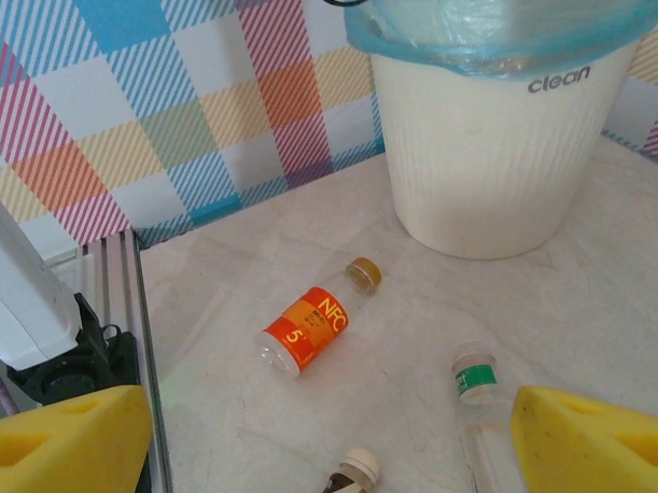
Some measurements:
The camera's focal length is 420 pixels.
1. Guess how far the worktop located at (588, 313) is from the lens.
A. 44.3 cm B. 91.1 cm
A
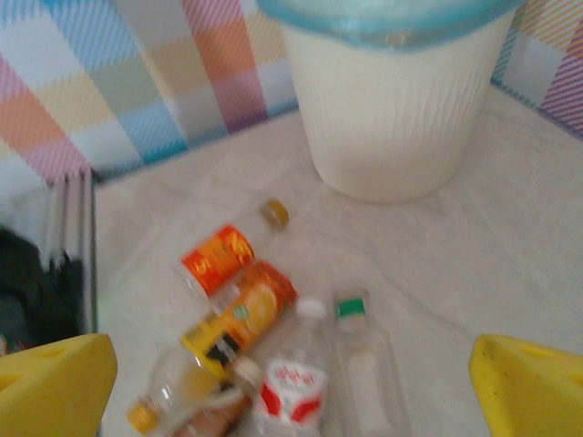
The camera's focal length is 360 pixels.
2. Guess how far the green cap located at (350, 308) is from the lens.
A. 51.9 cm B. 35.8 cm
B
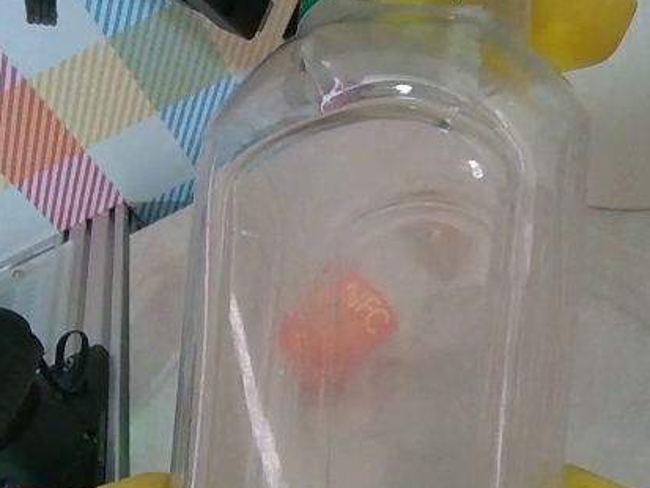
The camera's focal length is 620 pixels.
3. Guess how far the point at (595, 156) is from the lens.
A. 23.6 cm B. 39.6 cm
B
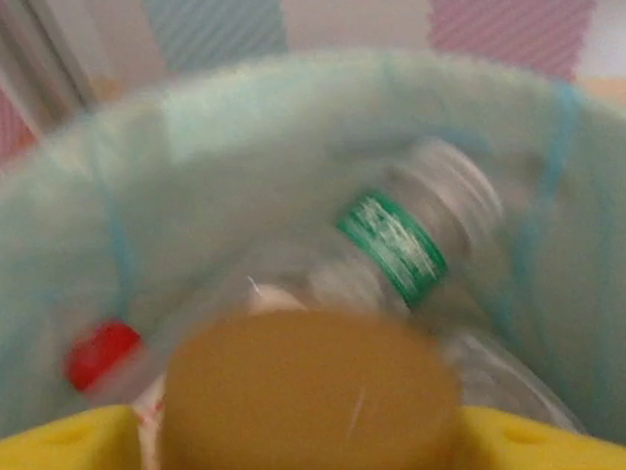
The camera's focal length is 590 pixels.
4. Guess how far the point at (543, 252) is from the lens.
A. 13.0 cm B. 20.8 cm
B
